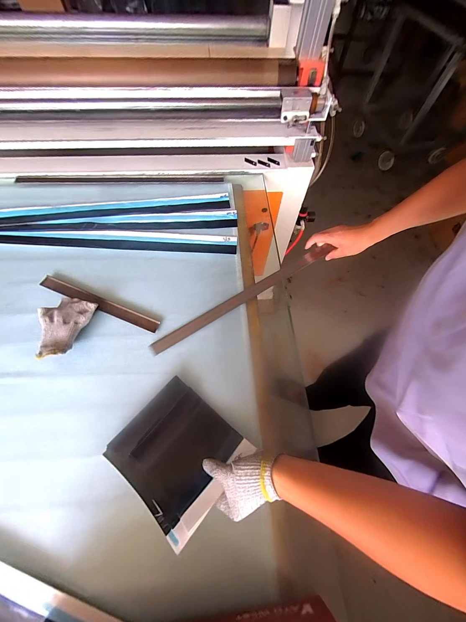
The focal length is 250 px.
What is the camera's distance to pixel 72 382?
1.560 ft

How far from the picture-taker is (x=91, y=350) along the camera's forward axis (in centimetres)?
50.6

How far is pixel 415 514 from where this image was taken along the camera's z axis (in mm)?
269

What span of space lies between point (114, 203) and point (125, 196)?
3.7 centimetres

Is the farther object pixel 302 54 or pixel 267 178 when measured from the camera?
pixel 267 178

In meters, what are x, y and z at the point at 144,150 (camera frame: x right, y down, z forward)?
(-0.255, -0.463, 0.723)

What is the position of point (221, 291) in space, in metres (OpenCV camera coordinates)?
(-0.025, -0.045, 0.575)

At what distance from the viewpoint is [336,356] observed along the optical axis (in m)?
1.38

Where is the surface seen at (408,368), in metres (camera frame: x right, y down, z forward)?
(0.218, 0.071, 0.313)

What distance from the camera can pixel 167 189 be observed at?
0.70 metres

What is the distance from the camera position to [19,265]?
577mm

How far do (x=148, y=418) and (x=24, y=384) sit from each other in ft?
0.84

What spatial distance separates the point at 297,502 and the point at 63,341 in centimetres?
45.7

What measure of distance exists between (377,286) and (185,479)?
146.5 cm

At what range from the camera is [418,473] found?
14.31 inches

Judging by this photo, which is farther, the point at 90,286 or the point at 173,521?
the point at 90,286

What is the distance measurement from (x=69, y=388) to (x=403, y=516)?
534 millimetres

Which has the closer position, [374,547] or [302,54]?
[374,547]

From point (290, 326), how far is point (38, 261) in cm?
115.6

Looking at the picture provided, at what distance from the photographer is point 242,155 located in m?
0.78

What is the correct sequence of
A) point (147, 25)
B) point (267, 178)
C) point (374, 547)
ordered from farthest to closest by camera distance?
1. point (147, 25)
2. point (267, 178)
3. point (374, 547)

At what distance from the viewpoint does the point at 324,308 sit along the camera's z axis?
148.4 cm

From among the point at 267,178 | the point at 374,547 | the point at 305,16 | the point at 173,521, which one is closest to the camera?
the point at 374,547
